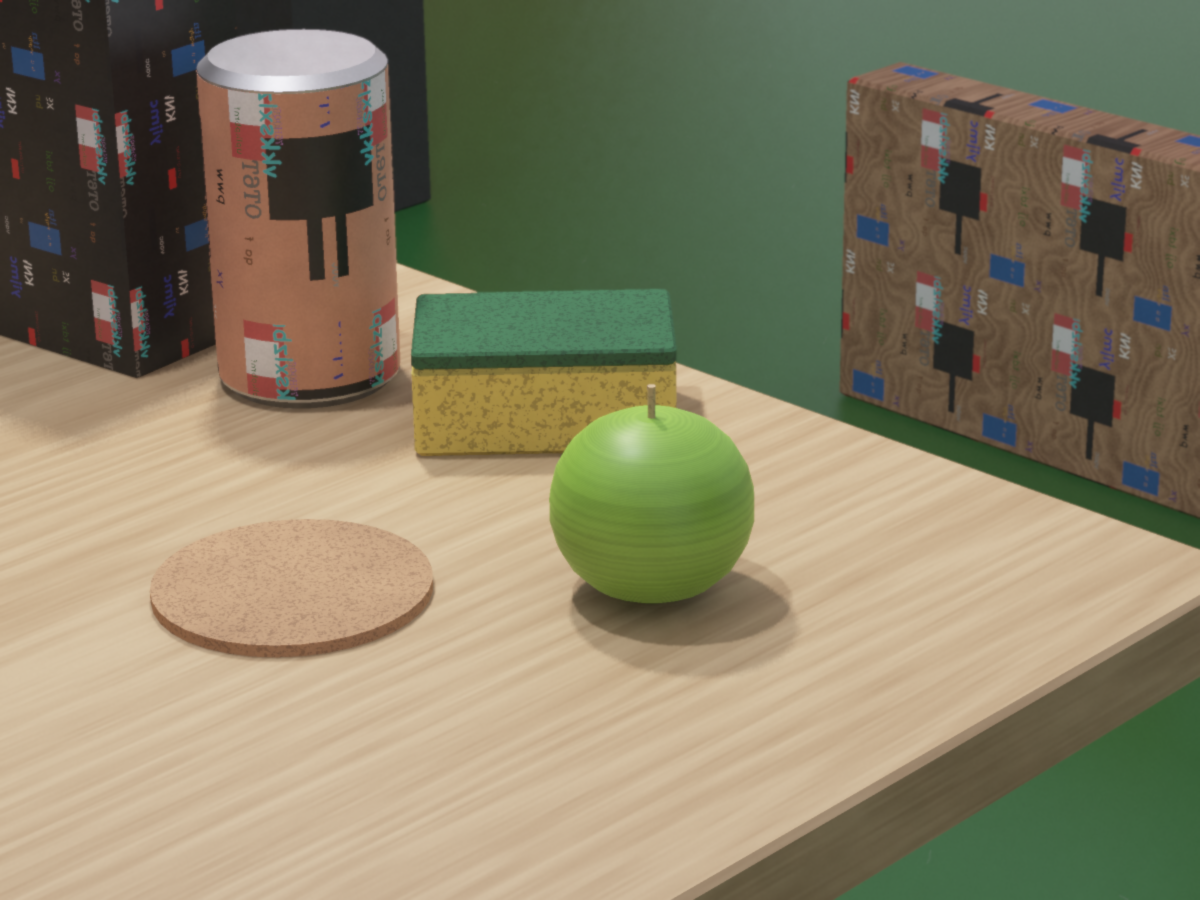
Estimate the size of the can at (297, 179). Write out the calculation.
Actual size ≈ 13.3 cm
Opposite edges: (290, 30), (310, 407)
Size in pixels = √((310 − 290)² + (407 − 30)²) = 378 px
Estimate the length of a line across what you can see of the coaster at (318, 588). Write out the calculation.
Actual size ≈ 8.7 cm
Opposite edges: (150, 588), (432, 588)
Size in pixels = 432 − 150 = 282 px
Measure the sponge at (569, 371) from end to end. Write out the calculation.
Actual size ≈ 8.9 cm
Opposite edges: (412, 375), (676, 369)
Size in pixels = √((676 − 412)² + (375 − 369)²) = 264 px
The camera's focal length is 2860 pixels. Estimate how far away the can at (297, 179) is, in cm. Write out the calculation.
Depth = focal length × actual size ÷ size in pixels = 2860 × 13.3 ÷ 378 = 100.6 cm
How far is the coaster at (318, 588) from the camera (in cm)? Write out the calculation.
Depth = focal length × actual size ÷ size in pixels = 2860 × 8.7 ÷ 282 = 88.2 cm
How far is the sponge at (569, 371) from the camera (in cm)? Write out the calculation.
Depth = focal length × actual size ÷ size in pixels = 2860 × 8.9 ÷ 264 = 96.4 cm
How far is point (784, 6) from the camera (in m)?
3.904
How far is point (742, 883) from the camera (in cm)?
74.1
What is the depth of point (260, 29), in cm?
300.1
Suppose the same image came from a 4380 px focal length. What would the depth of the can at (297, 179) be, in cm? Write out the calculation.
Depth = focal length × actual size ÷ size in pixels = 4380 × 13.3 ÷ 378 = 154.1 cm
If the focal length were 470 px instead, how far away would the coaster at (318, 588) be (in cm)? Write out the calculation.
Depth = focal length × actual size ÷ size in pixels = 470 × 8.7 ÷ 282 = 14.5 cm
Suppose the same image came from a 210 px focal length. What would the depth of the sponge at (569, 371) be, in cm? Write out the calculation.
Depth = focal length × actual size ÷ size in pixels = 210 × 8.9 ÷ 264 = 7.1 cm
